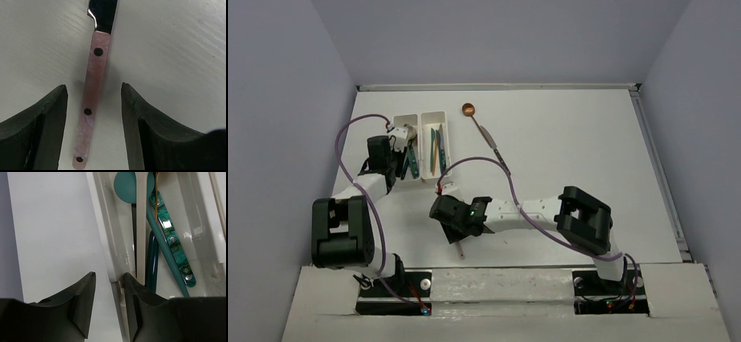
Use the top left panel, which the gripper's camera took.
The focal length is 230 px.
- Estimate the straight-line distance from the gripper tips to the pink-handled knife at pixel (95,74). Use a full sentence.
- The Euclidean distance from the gripper fingertips to the pink-handled knife at pixel (95,74) is 1.0 cm.
